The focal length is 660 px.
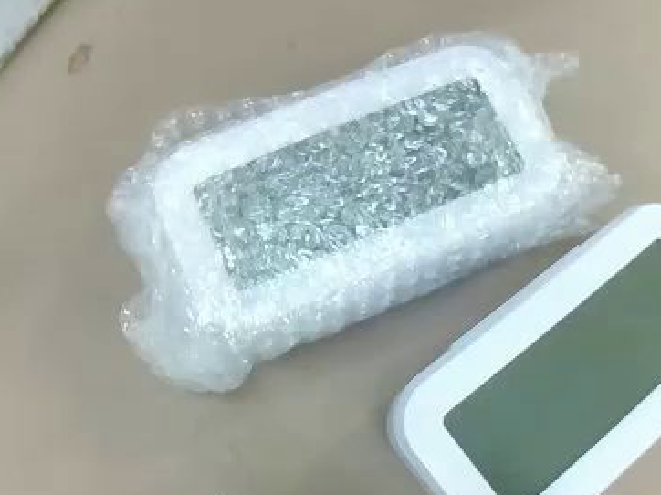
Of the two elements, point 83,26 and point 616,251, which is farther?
point 83,26

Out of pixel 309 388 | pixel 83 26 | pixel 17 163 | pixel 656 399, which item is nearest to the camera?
pixel 656 399

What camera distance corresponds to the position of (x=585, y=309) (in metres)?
0.215

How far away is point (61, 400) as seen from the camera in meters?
0.245

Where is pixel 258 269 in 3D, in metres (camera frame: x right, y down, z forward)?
(-0.023, 0.007, 0.209)

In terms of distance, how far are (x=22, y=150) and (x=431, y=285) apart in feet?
0.620

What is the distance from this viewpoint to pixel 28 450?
23.9 cm

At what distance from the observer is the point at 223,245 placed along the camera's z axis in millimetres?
210

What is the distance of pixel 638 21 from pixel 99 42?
269 millimetres

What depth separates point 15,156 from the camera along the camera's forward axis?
0.274 m

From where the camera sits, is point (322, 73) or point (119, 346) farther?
point (322, 73)

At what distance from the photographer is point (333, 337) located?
25.6 cm

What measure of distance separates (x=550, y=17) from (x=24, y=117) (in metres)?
0.255

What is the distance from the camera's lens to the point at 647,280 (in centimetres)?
21.9

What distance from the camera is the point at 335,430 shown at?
245 mm

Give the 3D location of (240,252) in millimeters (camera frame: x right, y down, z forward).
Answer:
(-29, 1, 210)

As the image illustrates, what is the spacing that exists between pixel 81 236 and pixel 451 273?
0.152m

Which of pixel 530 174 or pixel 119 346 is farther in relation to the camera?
pixel 119 346

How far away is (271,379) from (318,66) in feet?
0.454

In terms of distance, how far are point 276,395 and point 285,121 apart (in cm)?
10.3

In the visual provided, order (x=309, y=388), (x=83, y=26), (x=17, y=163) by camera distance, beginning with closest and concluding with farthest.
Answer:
1. (x=309, y=388)
2. (x=17, y=163)
3. (x=83, y=26)

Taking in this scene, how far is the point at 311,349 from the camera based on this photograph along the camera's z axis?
25.4 cm

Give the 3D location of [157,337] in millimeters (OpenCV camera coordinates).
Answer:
(-57, 28, 210)
